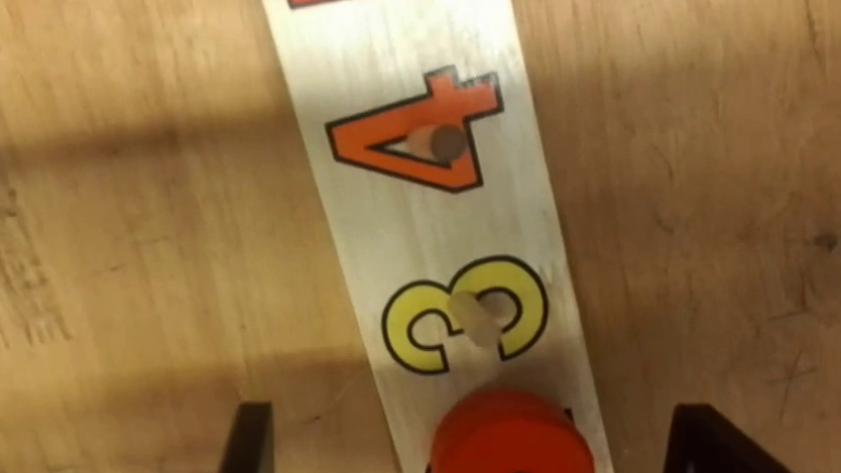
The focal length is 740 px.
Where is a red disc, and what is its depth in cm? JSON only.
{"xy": [512, 462], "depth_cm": 17.2}
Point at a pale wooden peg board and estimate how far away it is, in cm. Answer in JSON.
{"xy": [364, 43], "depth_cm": 17.7}
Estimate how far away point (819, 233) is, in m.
0.189
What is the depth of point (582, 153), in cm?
18.5
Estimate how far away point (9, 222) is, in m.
0.192
